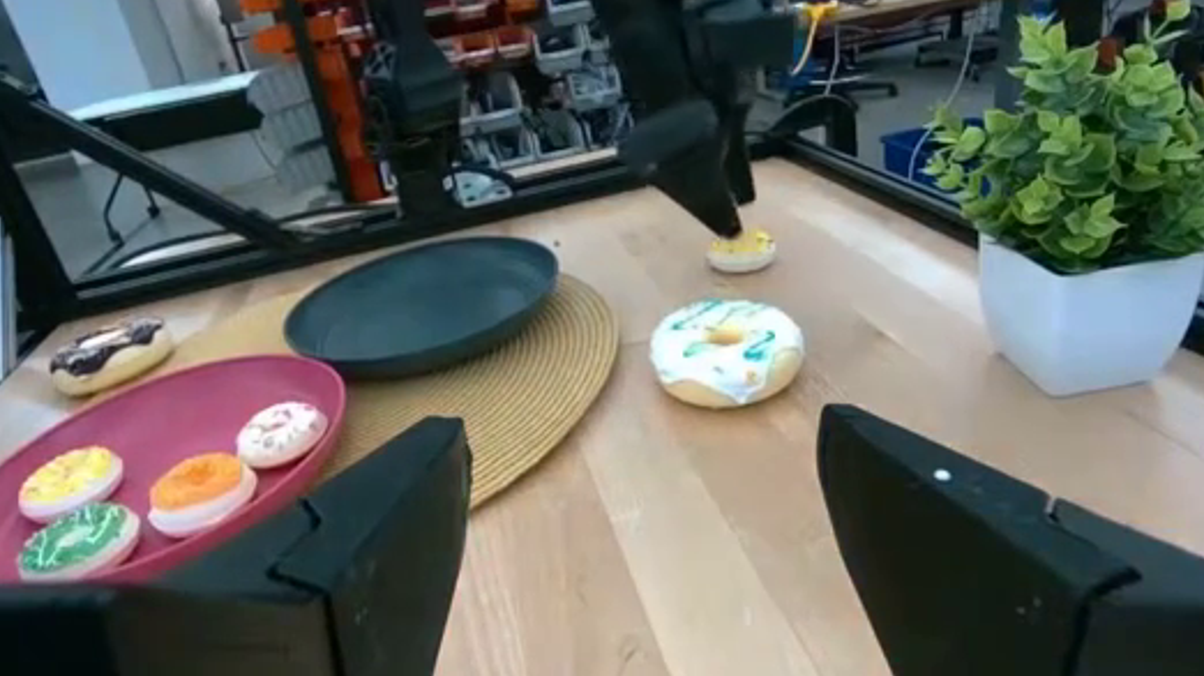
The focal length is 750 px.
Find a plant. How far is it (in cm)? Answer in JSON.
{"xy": [1087, 176], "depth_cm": 30.8}
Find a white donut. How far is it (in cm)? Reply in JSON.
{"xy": [727, 340], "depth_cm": 39.6}
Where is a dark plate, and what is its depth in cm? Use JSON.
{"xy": [420, 310], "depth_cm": 55.7}
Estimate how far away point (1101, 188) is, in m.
0.308
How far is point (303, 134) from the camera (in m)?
3.005
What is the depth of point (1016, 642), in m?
0.066
